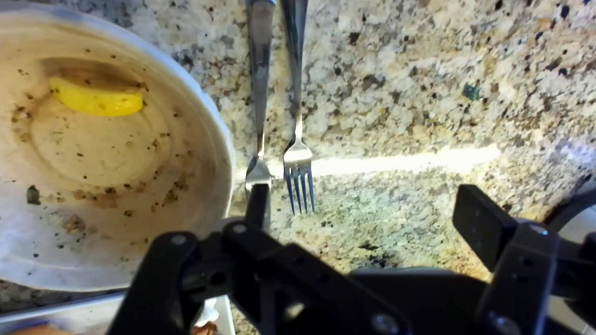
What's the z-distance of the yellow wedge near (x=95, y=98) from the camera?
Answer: 22.9 centimetres
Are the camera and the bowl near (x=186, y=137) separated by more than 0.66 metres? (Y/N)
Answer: N
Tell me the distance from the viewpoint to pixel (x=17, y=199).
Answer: 25.7 centimetres
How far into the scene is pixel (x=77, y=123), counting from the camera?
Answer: 25.4 centimetres
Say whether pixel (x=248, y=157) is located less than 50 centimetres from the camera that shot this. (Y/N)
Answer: Y
